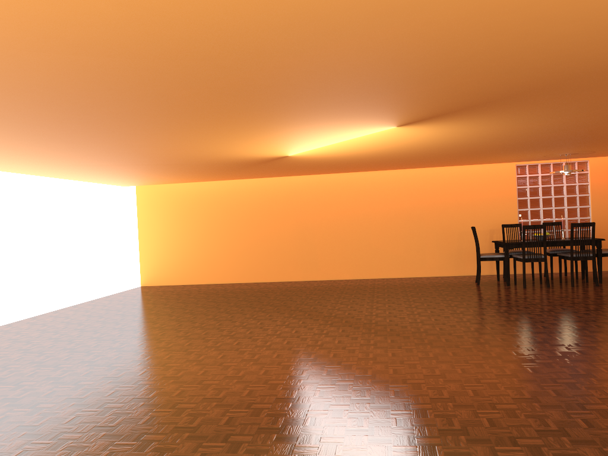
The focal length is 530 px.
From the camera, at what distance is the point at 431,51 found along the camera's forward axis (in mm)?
2369

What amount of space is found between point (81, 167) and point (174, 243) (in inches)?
129

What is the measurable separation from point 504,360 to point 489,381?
481mm

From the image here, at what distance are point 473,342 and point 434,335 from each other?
360 mm

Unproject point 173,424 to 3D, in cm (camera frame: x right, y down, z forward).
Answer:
(-65, 98, 263)

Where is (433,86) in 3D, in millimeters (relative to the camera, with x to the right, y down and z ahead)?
(742, -810, 3024)

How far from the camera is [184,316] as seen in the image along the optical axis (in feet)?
19.2

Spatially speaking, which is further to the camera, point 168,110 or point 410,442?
point 168,110

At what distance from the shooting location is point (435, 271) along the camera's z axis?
27.7ft

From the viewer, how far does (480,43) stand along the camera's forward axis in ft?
7.53

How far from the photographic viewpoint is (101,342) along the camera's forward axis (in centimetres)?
465

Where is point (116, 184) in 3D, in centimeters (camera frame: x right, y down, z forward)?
(-298, -68, 834)

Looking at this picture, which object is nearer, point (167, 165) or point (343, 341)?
point (343, 341)

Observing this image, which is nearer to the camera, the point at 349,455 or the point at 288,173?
the point at 349,455

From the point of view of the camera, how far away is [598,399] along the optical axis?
2675mm

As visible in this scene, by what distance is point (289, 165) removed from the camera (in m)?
6.82

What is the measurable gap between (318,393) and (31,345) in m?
3.04

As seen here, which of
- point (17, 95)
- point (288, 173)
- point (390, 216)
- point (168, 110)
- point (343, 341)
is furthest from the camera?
point (390, 216)

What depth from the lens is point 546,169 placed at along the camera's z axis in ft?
26.9

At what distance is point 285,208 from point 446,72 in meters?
6.16

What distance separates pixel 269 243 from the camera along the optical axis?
884cm

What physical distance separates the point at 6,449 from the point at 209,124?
2355 millimetres

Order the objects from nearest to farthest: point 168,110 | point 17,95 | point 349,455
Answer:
1. point 349,455
2. point 17,95
3. point 168,110
